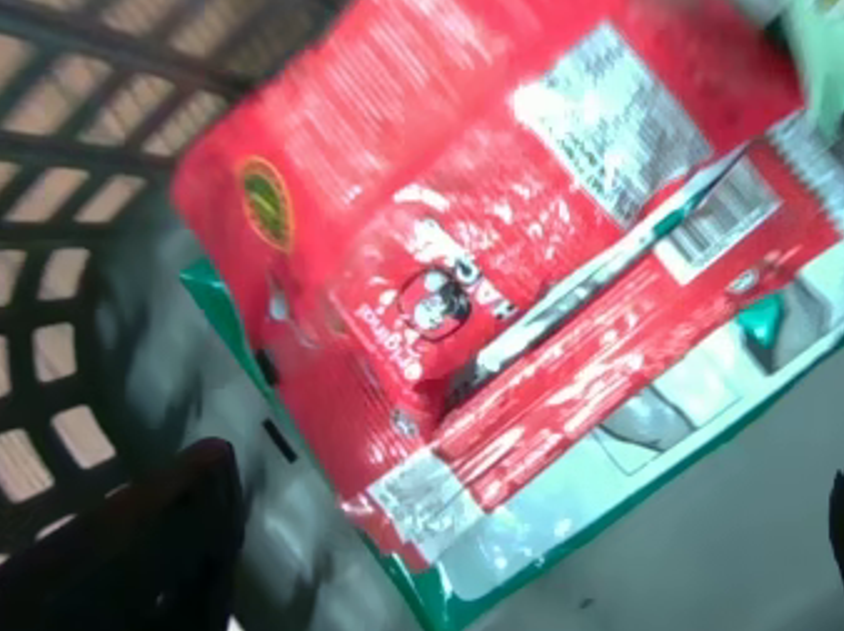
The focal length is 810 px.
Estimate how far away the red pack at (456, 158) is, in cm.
21.4
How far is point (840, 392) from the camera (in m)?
0.22
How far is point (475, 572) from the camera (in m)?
0.23
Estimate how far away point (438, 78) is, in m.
0.21
